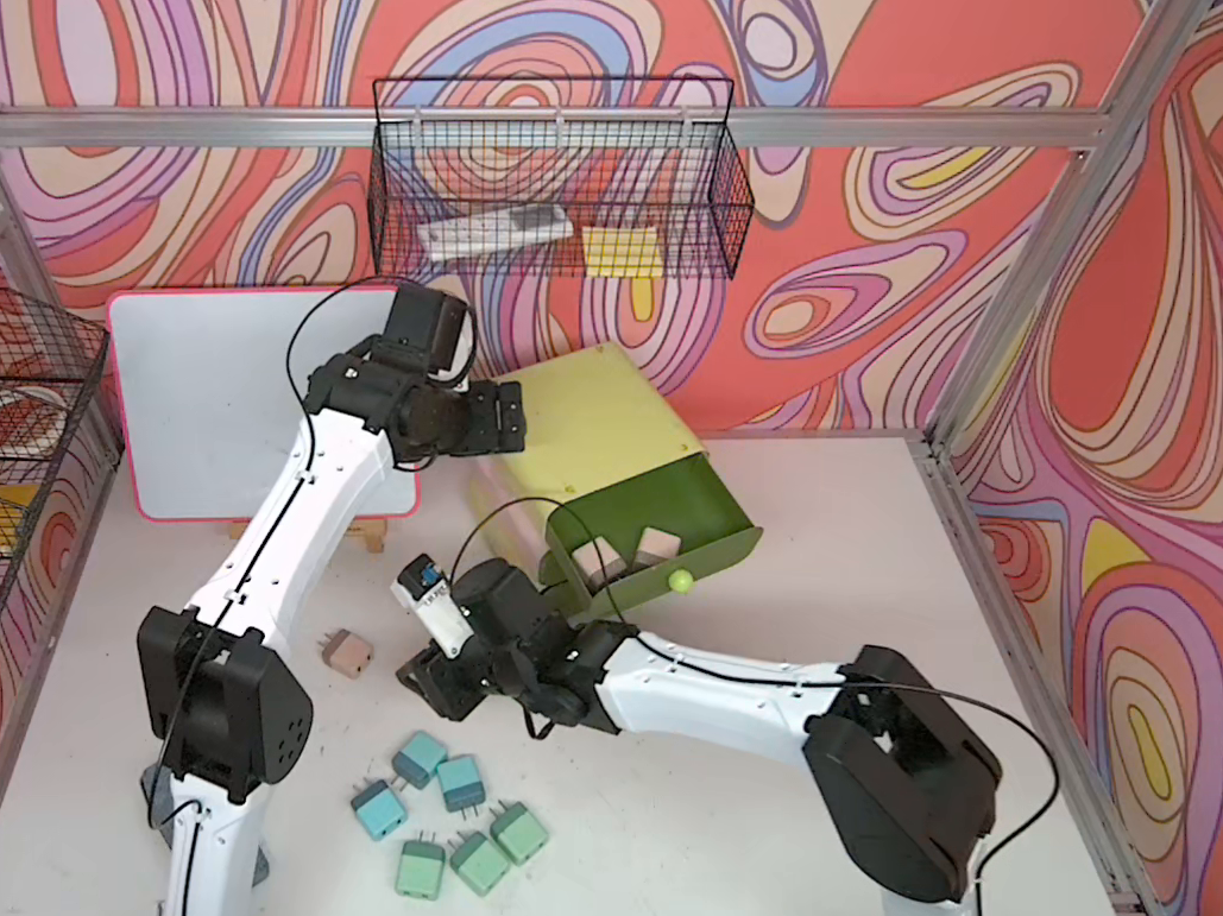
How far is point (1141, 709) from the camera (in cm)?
89.4
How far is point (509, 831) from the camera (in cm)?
85.9
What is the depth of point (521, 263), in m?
1.07
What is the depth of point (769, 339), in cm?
114.8
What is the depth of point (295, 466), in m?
0.60
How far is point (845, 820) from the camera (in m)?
0.52
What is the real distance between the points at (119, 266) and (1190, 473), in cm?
116.0
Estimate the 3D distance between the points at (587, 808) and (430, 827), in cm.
16.2
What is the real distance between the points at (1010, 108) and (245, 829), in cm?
101.1
